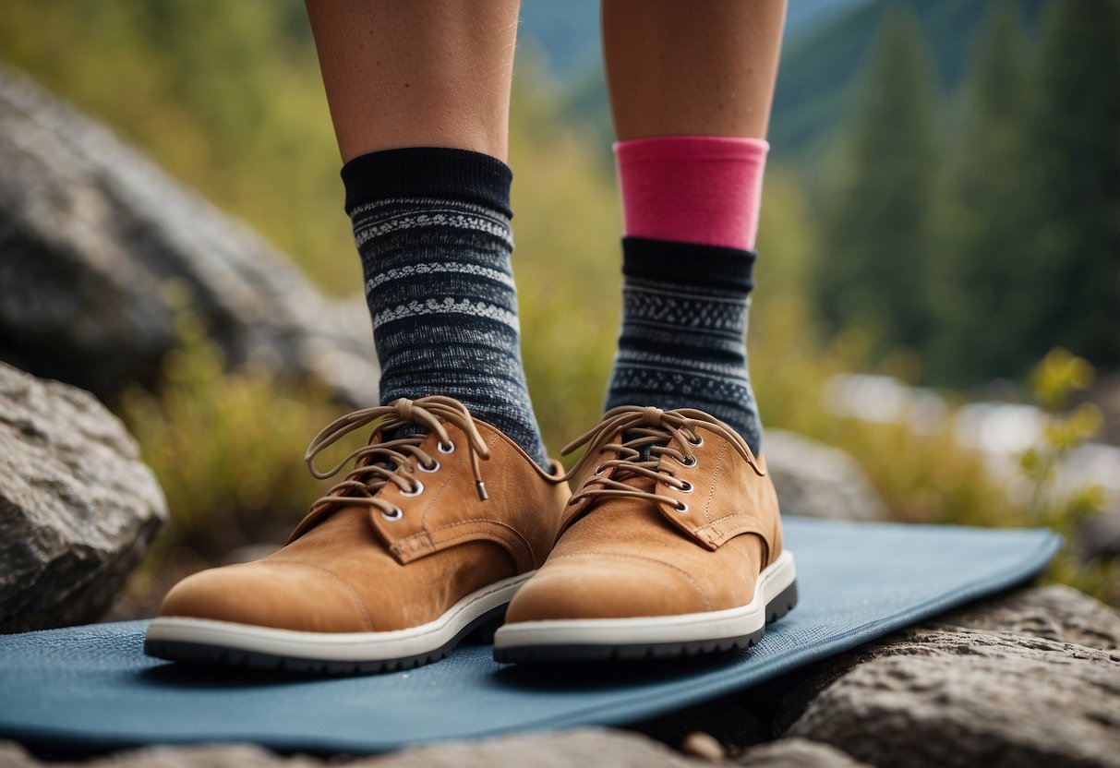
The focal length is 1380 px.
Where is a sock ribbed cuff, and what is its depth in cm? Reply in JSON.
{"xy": [427, 176], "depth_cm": 73.8}
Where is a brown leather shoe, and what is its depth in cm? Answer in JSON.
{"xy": [379, 554], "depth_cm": 68.9}
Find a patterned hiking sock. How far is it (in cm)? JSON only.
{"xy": [442, 282], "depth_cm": 74.9}
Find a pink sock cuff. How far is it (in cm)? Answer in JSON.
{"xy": [692, 188], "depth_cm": 81.2}
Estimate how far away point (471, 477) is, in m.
0.73
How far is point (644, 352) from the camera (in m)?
0.82
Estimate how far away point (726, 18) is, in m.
0.80
